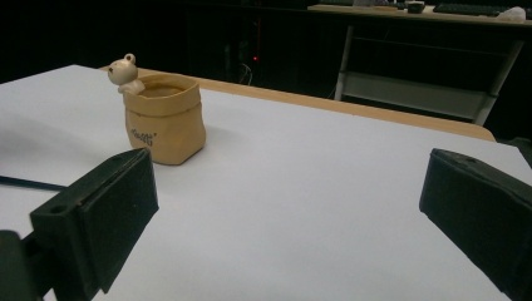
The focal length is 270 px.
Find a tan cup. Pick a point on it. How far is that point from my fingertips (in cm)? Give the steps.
Where the fingertips would meet: pixel (287, 166), depth ≈ 11.2 cm
Tan cup: pixel (164, 128), depth ≈ 26.2 cm
Ahead = object depth - fingertip depth = 26.2 - 11.2 = 15.0 cm
Right of the fingertips ≈ -10.5 cm
Down from the fingertips ≈ -2.7 cm
Total distance = sqrt(ahead^2 + right^2 + down^2) = sqrt(15.0^2 + (-10.5)^2 + (-2.7)^2) = 18.5 cm
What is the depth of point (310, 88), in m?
1.832
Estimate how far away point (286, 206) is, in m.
0.240
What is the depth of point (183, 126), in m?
0.270
